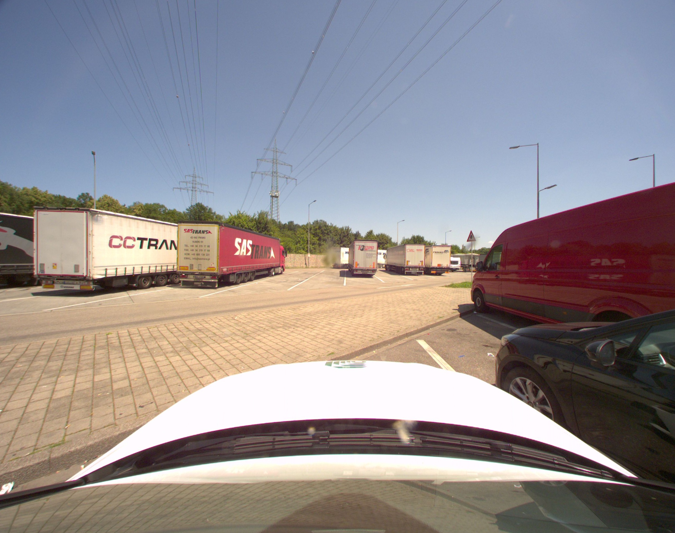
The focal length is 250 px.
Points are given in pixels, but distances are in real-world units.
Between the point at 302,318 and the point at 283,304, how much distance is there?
10.1 ft

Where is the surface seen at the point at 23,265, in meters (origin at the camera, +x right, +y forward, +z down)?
(-17.82, 14.10, 0.01)

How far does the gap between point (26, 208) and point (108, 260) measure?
102 m

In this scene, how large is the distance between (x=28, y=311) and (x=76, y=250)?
11.9ft

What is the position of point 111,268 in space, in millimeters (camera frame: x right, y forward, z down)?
(-11401, 12473, 188)

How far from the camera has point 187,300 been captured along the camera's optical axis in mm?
11425

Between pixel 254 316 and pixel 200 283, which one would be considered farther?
pixel 200 283

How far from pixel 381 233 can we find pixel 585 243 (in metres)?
70.2

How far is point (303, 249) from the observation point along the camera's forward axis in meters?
52.1

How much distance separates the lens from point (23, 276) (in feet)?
47.0

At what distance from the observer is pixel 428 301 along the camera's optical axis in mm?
9416

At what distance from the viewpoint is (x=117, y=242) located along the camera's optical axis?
12.8m

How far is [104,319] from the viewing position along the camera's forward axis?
23.3ft

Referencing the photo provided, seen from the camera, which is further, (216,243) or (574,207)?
(216,243)

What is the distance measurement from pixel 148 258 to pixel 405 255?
84.0 ft

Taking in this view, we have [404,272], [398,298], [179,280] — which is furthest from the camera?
[404,272]

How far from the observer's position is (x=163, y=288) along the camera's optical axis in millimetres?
15170

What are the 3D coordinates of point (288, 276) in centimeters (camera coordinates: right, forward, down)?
(-557, 2636, 119)

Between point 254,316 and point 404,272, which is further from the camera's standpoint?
point 404,272

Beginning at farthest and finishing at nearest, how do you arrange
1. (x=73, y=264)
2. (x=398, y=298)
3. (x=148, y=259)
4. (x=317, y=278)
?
(x=317, y=278) > (x=148, y=259) > (x=73, y=264) > (x=398, y=298)

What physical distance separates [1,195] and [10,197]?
5.02 m

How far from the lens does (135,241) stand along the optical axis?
1380 cm

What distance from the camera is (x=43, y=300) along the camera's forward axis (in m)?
10.7
